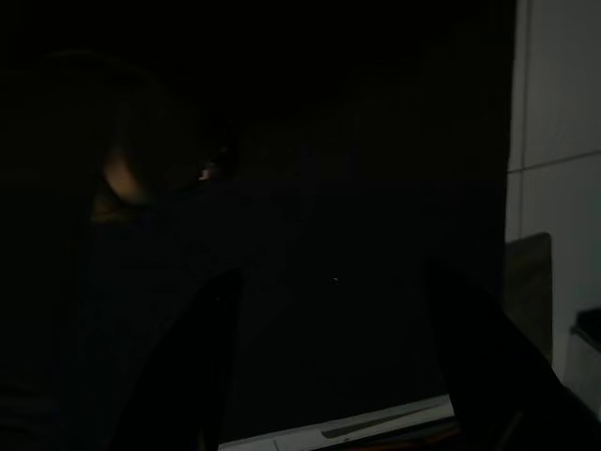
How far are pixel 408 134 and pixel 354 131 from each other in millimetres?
52

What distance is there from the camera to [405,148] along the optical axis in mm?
364

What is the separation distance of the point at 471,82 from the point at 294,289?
0.263 metres

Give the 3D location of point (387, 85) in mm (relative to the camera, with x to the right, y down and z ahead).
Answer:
(78, -123, 346)

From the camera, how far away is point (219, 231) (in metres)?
0.376

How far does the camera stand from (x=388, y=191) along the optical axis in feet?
1.232

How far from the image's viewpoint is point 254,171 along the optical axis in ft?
1.180

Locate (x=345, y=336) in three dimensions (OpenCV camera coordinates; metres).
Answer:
(0.048, 0.129, 0.420)

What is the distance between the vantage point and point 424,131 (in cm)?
36.0

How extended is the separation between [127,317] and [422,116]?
1.182ft

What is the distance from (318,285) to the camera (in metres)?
0.399

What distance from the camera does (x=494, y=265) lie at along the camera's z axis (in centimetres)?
41.2

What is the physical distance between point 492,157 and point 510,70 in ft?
0.262

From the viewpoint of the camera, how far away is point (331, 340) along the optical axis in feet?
1.380

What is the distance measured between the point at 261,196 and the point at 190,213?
71 mm

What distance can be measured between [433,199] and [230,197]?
0.659 ft

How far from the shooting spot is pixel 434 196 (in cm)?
38.0

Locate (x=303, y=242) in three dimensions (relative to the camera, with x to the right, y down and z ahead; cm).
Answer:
(0.3, 2.3, 38.5)
